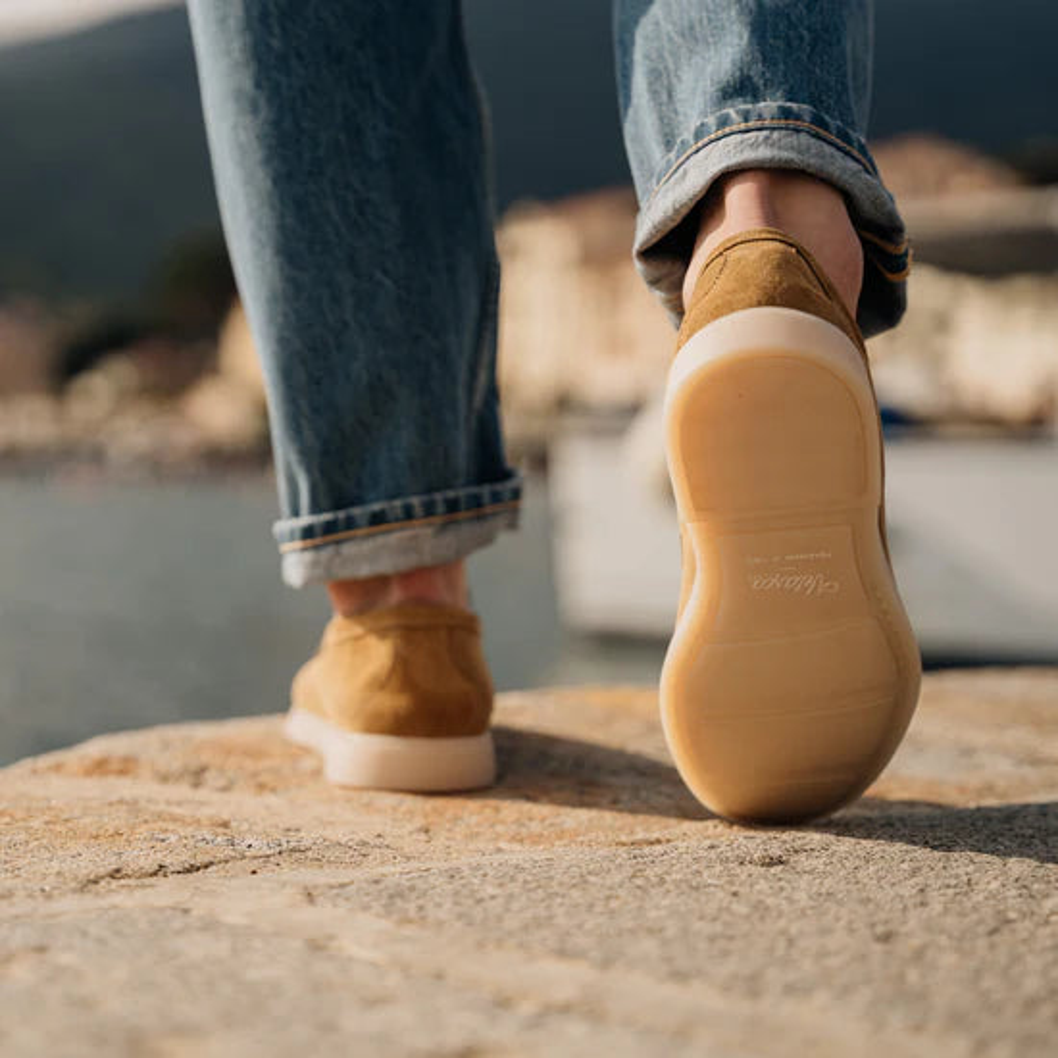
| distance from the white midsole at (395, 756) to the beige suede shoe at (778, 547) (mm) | 291 |
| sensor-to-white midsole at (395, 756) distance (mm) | 1071 |
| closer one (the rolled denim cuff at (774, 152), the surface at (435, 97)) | rolled denim cuff at (774, 152) |
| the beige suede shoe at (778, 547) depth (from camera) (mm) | 880 |
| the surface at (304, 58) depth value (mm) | 1022 |
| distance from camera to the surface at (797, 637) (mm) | 887 |
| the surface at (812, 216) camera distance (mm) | 903 |
